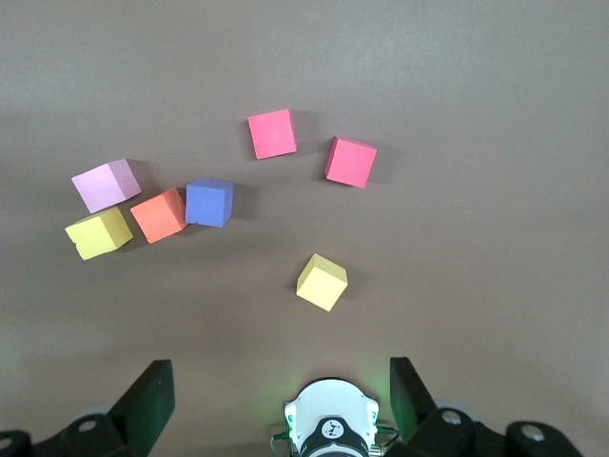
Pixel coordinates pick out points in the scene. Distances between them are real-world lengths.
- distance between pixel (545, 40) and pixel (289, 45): 37.3 centimeters
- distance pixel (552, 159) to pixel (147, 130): 64.9 centimeters
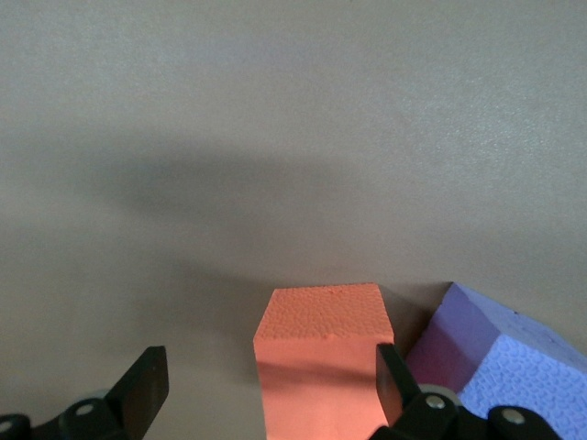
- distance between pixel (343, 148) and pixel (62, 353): 22.2 centimeters
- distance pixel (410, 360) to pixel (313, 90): 15.8 centimeters
